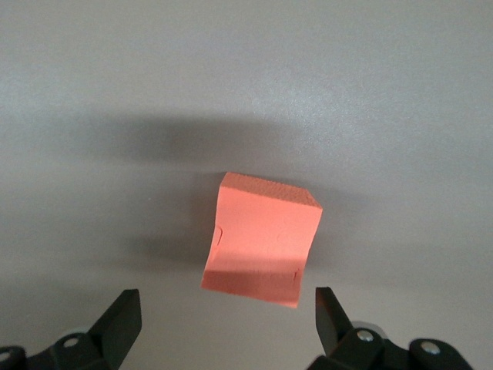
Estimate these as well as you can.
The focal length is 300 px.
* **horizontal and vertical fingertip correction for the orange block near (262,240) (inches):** right 0.8; up 0.9
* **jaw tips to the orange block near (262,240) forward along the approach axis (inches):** 0.9
